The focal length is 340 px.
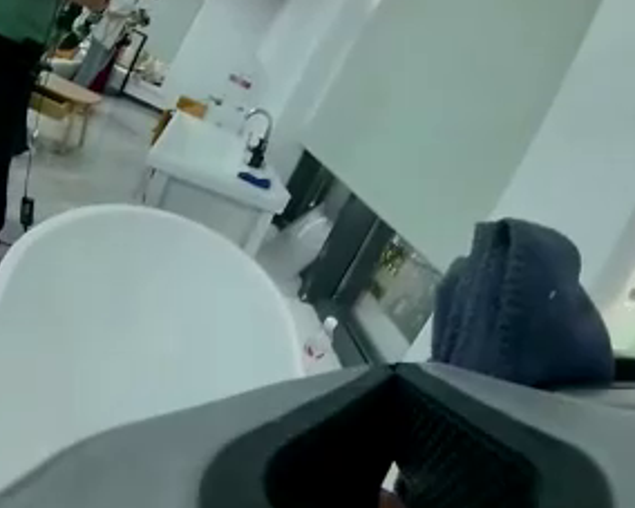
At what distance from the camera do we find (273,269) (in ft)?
5.018

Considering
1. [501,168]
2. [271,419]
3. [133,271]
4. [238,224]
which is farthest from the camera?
[238,224]

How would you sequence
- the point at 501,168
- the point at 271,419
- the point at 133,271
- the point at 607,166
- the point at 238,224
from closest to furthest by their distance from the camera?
the point at 271,419
the point at 607,166
the point at 501,168
the point at 133,271
the point at 238,224

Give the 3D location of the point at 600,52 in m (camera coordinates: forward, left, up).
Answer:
(0.341, -0.421, 0.305)

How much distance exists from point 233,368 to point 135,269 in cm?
37.3

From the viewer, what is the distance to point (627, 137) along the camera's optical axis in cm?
30.0

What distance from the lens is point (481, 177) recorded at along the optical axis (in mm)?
687

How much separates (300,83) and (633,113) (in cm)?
167.3

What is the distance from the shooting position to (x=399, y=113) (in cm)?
106.1

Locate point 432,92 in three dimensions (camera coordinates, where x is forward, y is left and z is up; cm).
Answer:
(93.1, -34.7, 50.5)

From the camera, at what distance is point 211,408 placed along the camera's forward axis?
0.086 metres

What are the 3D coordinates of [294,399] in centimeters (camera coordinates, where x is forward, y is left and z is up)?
(8.9, 0.7, -3.8)

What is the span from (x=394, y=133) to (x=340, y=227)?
1.437 feet

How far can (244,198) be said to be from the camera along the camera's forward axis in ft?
3.921

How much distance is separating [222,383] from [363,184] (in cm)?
75.2

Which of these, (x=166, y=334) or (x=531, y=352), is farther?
(x=166, y=334)

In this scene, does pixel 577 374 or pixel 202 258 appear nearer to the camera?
pixel 577 374

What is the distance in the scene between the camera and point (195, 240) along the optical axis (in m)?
1.001

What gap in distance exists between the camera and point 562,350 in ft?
0.336

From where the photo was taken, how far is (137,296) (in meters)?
0.920

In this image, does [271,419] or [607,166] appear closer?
[271,419]

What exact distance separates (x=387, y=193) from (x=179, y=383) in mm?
815

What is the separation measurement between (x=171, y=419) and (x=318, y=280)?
4.256 ft
